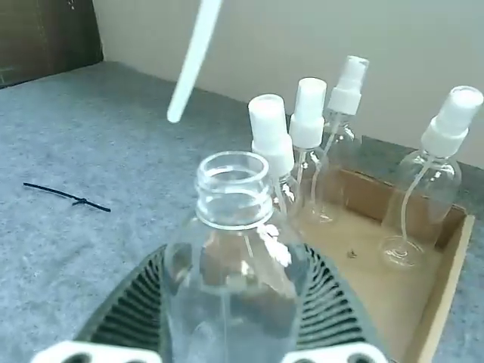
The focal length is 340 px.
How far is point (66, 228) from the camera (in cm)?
30.2
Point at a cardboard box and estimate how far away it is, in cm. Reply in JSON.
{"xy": [407, 302], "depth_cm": 24.8}
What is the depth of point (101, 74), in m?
0.637
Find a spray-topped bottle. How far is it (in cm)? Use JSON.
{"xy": [342, 144], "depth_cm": 27.3}
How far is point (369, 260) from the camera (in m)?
0.281
